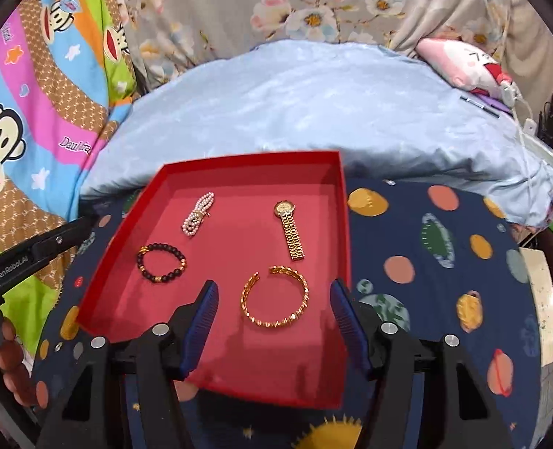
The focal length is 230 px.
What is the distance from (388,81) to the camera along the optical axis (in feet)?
1.53

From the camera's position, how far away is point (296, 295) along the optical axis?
0.19 m

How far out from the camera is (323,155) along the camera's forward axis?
24.7 cm

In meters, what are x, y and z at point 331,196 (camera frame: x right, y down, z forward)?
(0.065, -0.033, 0.262)

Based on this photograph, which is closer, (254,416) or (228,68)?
(254,416)

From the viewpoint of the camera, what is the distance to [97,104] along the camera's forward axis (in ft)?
1.50

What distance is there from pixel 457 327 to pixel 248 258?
0.22 metres

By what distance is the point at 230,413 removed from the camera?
0.422ft

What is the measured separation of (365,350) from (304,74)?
2.146 feet

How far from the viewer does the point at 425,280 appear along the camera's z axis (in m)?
0.18

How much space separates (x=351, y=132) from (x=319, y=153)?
9.1 cm

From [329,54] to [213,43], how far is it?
50.7 cm

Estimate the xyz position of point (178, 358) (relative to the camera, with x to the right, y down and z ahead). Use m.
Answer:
(-0.033, 0.046, 0.063)

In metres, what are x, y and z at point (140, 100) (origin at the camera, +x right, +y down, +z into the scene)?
(-0.516, -0.473, 0.657)

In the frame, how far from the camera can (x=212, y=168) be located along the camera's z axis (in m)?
0.28

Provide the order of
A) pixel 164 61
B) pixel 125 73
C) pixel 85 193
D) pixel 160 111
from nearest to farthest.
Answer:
pixel 85 193 < pixel 160 111 < pixel 125 73 < pixel 164 61

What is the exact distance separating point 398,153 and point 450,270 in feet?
0.55

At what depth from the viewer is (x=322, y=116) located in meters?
0.34

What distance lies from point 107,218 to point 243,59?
0.80 metres

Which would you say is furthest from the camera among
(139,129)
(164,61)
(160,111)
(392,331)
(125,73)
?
(164,61)

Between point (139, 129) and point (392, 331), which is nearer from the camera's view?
point (392, 331)

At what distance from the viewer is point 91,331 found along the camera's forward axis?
0.503 feet

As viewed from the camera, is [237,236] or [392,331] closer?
[392,331]
